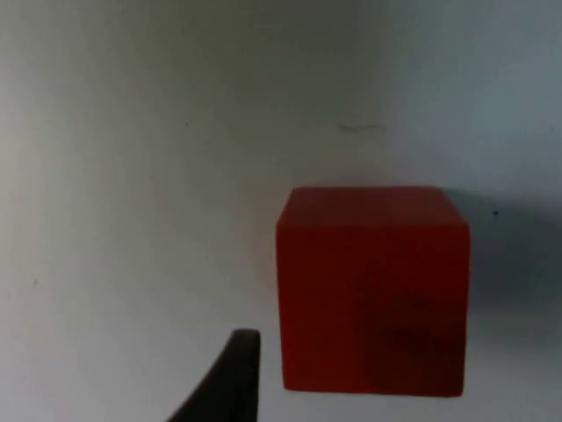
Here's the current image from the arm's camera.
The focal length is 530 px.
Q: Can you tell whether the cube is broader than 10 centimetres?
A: no
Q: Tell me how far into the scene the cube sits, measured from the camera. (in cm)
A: 13.9 centimetres
